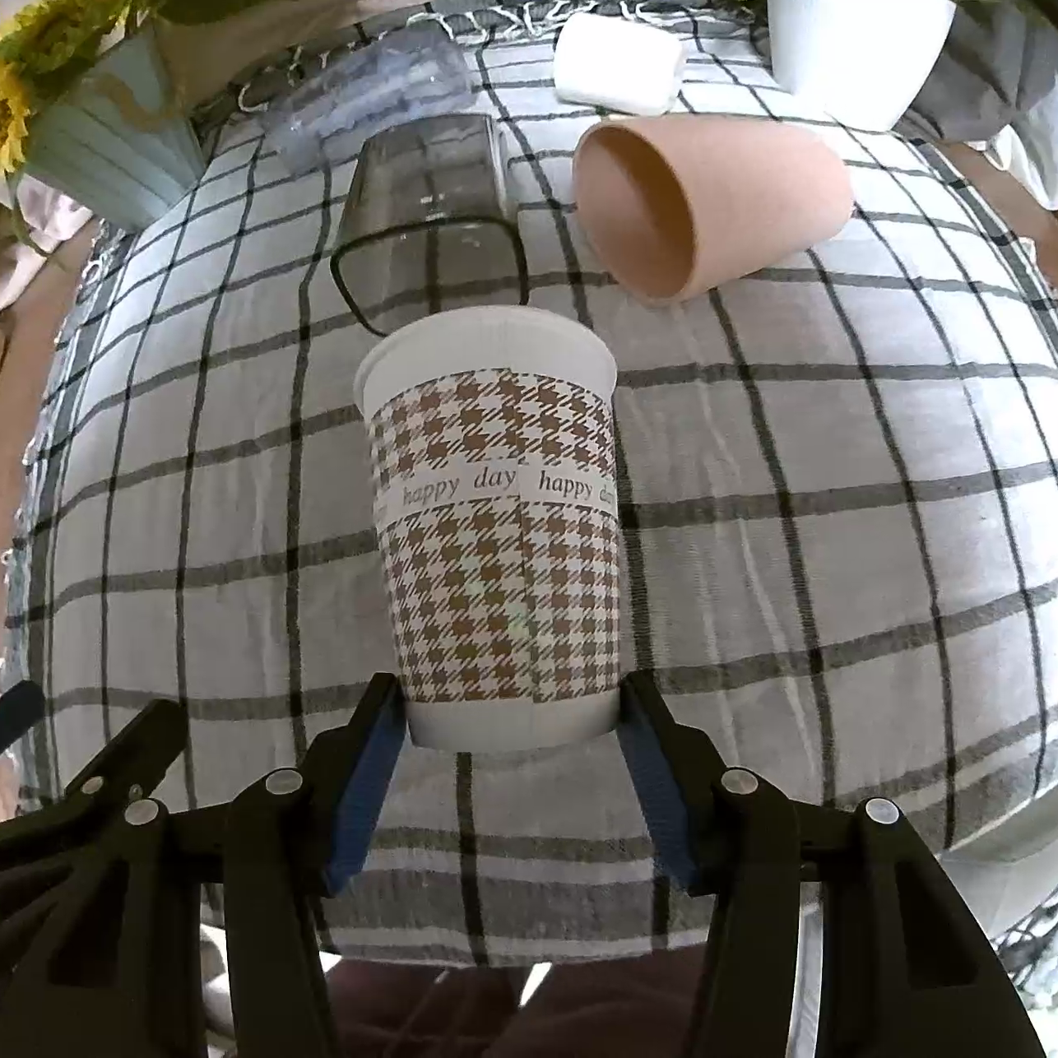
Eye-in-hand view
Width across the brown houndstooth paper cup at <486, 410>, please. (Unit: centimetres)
Around 5.1 cm, I'd say.
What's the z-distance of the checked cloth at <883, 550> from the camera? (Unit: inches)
The depth is 5.7 in.
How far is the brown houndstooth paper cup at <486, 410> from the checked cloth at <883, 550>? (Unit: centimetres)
Looks like 14.8 cm.
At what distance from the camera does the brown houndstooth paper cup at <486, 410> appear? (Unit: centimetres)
Looks like 9.4 cm.
